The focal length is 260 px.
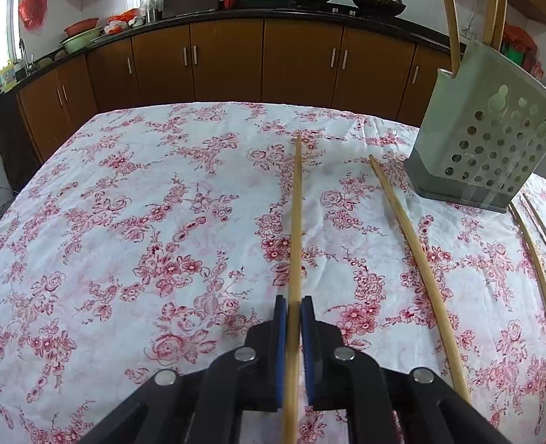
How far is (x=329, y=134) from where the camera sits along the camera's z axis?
24.9 cm

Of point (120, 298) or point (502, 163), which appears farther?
point (502, 163)

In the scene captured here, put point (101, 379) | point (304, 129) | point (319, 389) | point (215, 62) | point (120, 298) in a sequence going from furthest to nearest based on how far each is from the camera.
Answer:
point (215, 62), point (304, 129), point (120, 298), point (101, 379), point (319, 389)

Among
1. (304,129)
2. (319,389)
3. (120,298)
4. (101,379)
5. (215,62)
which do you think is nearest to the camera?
(319,389)

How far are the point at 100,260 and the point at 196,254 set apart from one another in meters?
0.069

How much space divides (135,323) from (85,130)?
0.317m

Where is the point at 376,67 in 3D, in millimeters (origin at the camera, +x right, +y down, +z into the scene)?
(488, -776, 1025)

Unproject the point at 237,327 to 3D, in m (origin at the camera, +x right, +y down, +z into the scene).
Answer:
(-0.018, 0.051, 0.116)

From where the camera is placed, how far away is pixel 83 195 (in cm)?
18.2

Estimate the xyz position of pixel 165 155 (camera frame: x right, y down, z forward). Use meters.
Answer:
(-0.100, -0.063, 0.218)

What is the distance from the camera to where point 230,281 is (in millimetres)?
134

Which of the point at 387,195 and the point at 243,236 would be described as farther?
the point at 387,195

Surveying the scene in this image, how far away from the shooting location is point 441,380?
0.054 meters

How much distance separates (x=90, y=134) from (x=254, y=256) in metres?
0.300

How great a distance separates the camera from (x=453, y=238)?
0.525 ft

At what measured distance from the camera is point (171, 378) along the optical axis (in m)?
0.063

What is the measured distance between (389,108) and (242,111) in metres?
1.204

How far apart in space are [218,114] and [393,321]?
270 mm

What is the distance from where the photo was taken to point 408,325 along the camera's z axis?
0.382 ft

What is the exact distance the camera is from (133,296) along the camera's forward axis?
0.125m

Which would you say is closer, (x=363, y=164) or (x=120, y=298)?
(x=120, y=298)

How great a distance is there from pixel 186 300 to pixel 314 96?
130.4 cm

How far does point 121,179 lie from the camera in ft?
0.641
